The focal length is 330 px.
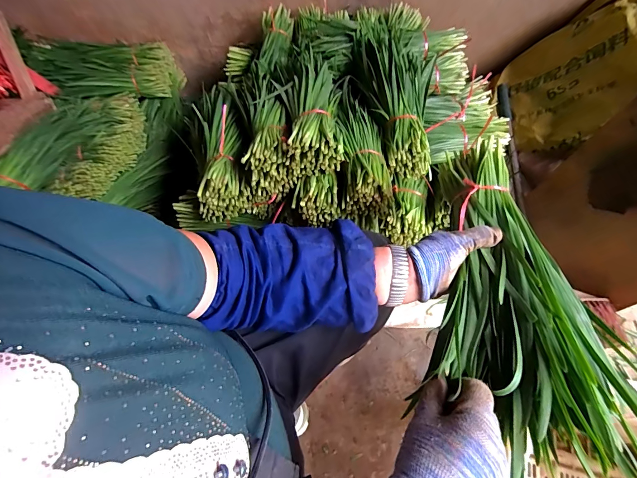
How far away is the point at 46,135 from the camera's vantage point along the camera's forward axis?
0.86 meters

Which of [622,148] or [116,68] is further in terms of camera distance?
[116,68]

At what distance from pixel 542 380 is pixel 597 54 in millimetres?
1004

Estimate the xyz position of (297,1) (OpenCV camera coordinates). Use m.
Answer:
(-0.063, -0.731, 0.996)

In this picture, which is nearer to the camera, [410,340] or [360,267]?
[360,267]

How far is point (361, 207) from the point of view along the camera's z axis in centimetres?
61.4

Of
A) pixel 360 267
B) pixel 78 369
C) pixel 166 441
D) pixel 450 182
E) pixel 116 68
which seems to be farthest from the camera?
pixel 116 68

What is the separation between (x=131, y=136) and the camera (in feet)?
3.20

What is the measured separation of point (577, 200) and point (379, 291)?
714 millimetres

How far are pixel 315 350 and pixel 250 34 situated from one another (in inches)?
41.97

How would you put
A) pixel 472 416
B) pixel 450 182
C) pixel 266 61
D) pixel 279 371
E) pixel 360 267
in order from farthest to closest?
pixel 266 61 > pixel 450 182 > pixel 279 371 > pixel 360 267 > pixel 472 416

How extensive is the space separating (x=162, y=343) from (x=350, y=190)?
1.378 ft

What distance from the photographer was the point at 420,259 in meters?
0.39

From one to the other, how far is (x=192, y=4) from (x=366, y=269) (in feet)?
3.67

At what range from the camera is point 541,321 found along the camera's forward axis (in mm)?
336

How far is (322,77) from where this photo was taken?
726 millimetres

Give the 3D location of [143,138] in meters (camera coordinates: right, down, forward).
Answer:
(-0.556, -0.319, 1.045)

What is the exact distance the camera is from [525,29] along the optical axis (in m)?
1.03

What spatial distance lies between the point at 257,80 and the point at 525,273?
760mm

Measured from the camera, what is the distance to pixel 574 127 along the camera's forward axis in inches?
34.22

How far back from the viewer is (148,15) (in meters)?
1.07

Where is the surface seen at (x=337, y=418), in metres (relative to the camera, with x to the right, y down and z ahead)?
(0.046, 0.423, 0.777)

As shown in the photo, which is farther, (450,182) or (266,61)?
(266,61)
